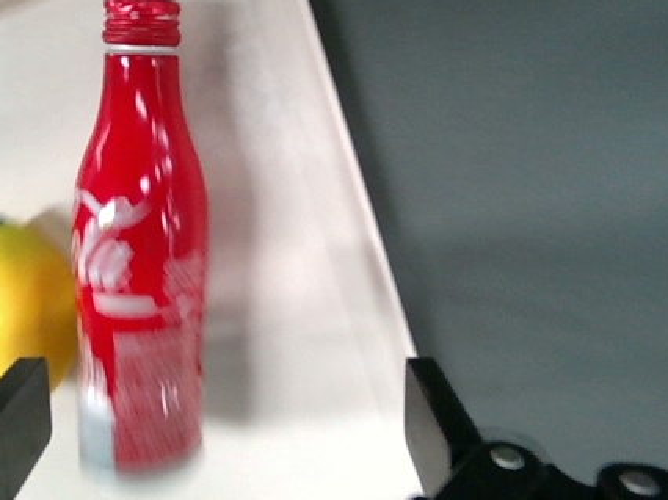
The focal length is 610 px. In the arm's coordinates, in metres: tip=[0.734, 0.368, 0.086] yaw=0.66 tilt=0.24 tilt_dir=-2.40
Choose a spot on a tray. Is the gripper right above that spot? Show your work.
Tray: at (290, 240)
Going straight down, the gripper lands at: (294, 253)
Gap right in the picture ≈ -0.001 m
Gap up in the picture ≈ 0.005 m
Picture right, in the arm's axes = (cos(yaw), sin(yaw)) = (cos(0.66), sin(0.66)) = (0.790, 0.613)
Picture up, in the arm's axes = (-sin(yaw), cos(yaw)) = (-0.613, 0.790)
Move = gap right · picture right + gap up · picture up = -0.001 · (0.790, 0.613) + 0.005 · (-0.613, 0.790) = (-0.004, 0.003) m
Goal = tip + move = (0.734, 0.368) + (-0.004, 0.003) = (0.730, 0.371) m
Distance to move = √((-0.004)² + 0.003²) = 0.005 m
Lined up (within 0.02 m)? 0.005 < 0.02, so yes
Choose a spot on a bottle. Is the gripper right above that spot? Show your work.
Bottle: at (138, 287)
Going straight down, the gripper lands at: (294, 253)
Gap right in the picture ≈ -0.047 m
Gap up in the picture ≈ 0.000 m
Picture right, in the arm's axes = (cos(yaw), sin(yaw)) = (cos(0.66), sin(0.66)) = (0.790, 0.613)
Picture up, in the arm's axes = (-sin(yaw), cos(yaw)) = (-0.613, 0.790)
Move = gap right · picture right + gap up · picture up = -0.047 · (0.790, 0.613) + 0.000 · (-0.613, 0.790) = (-0.037, -0.029) m
Goal = tip + move = (0.734, 0.368) + (-0.037, -0.029) = (0.697, 0.339) m
Distance to move = √((-0.037)² + (-0.029)²) = 0.047 m
Lined up (within 0.02 m)? 0.047 ≥ 0.02, so no
